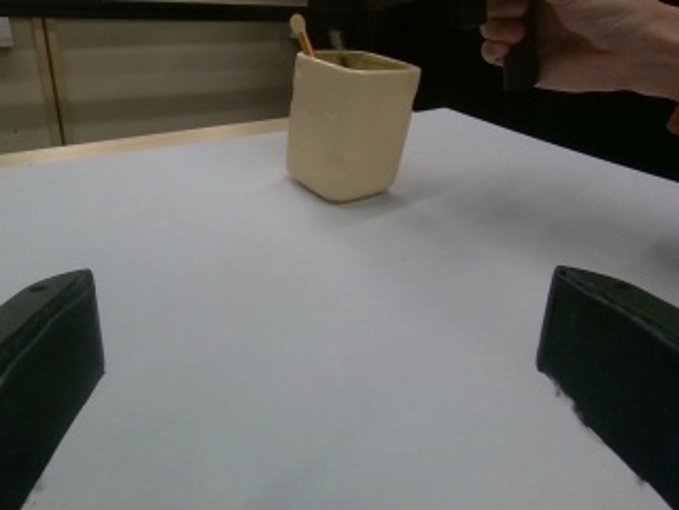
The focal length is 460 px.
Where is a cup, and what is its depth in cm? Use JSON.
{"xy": [353, 86], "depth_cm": 34.0}
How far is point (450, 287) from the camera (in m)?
0.31
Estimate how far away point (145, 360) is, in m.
0.23
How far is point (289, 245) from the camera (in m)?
0.34
